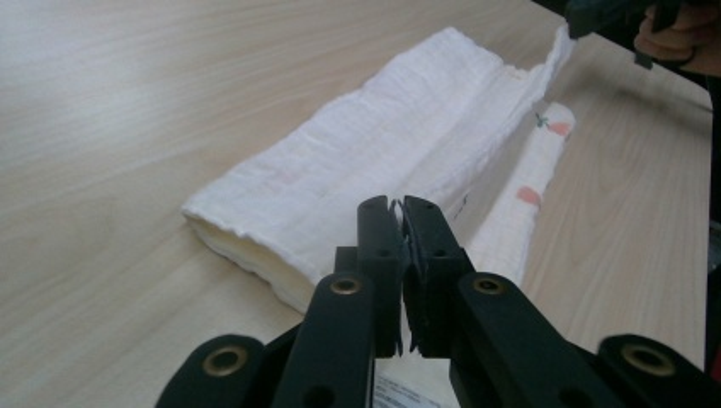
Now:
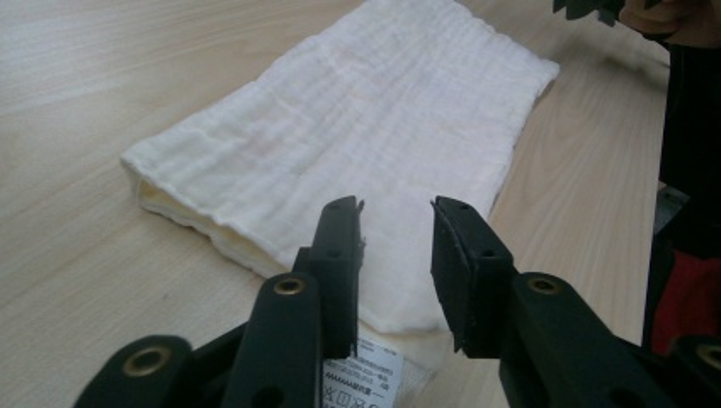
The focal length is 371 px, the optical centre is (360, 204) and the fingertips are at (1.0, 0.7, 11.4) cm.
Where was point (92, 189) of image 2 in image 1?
[172, 244]
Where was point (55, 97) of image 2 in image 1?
[144, 161]
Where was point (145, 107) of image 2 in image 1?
[218, 168]
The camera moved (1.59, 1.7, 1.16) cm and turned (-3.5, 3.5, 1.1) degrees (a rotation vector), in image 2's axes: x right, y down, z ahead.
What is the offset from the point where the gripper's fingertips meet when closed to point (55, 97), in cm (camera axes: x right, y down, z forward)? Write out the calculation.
Same point in image 1: (144, 161)
Lens distortion: small
Without the rotation = (144, 161) rotated by (3.5, -3.5, -1.1) degrees = (109, 140)
Parallax in x = 109 - 55 = 54 px
Pixels from centre = 109 - 360 = -251 px
Depth = (focal length * move right - pixels from centre * move ahead) / parallax = (371 * 1.59 - (-251) * 1.16) / 54 = (589.89 - (-291.16)) / 54 = 881.05 / 54 = 16.3 cm
Right of the camera ~ -13.6 cm
Down from the camera ~ -4.8 cm
From the fingertips = (right, down, depth) - fingertips = (-13.6, -4.8, 16.3) - (1.0, 0.7, 11.4) = (-14.6, -5.5, 4.9) cm
If I closed now, would that point be between the fingertips? no
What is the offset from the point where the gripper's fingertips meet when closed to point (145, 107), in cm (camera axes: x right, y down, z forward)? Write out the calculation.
Same point in image 1: (218, 168)
Lens distortion: small
Without the rotation = (218, 168) rotated by (3.5, -3.5, -1.1) degrees = (189, 147)
Parallax in x = 189 - 145 = 44 px
Pixels from centre = 189 - 360 = -171 px
Depth = (focal length * move right - pixels from centre * move ahead) / parallax = (371 * 1.59 - (-171) * 1.16) / 44 = (589.89 - (-198.36)) / 44 = 788.25 / 44 = 17.9 cm
Right of the camera = (x - centre x) * depth / focal length = (145 - 360) * 17.9 / 371 = -10.4 cm
Down from the camera = (y - centre y) * depth / focal length = (107 - 204) * 17.9 / 371 = -4.7 cm
From the fingertips = (right, down, depth) - fingertips = (-10.4, -4.7, 17.9) - (1.0, 0.7, 11.4) = (-11.4, -5.4, 6.5) cm
If I closed now, would that point be between the fingertips? no
